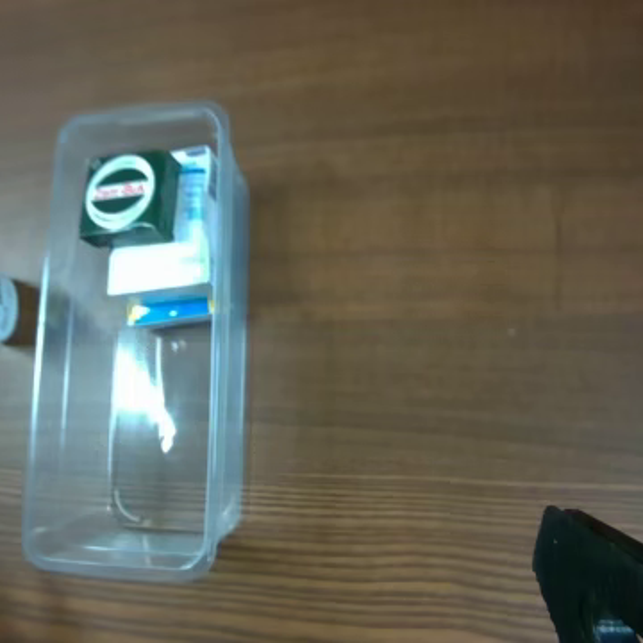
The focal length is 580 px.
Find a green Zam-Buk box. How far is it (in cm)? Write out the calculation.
Pixel: (133, 179)
Edge pixels: (84, 198), (175, 198)
Apparent span = 175 - 84 = 91 px
Physical span ~ 6.7 cm
Depth = focal length * physical span / apparent span = 580 * 6.7 / 91 = 42.7 cm
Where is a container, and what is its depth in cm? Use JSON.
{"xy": [133, 481], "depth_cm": 46.7}
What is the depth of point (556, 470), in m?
0.402
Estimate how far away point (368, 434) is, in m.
0.434
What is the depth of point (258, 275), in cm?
47.7
